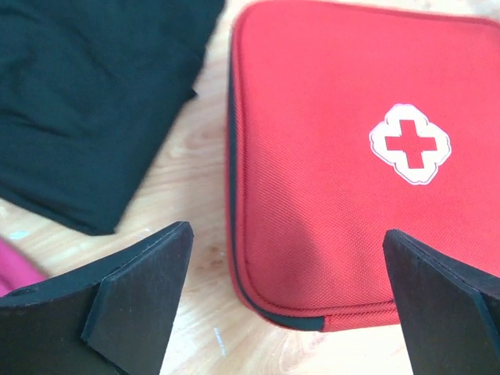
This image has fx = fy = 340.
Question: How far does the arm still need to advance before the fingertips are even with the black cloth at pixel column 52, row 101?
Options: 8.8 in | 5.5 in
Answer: 5.5 in

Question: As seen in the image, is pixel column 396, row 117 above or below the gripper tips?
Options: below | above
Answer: above

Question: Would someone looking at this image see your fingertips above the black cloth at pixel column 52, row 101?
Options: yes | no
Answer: no

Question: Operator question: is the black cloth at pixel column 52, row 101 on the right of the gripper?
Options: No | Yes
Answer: No

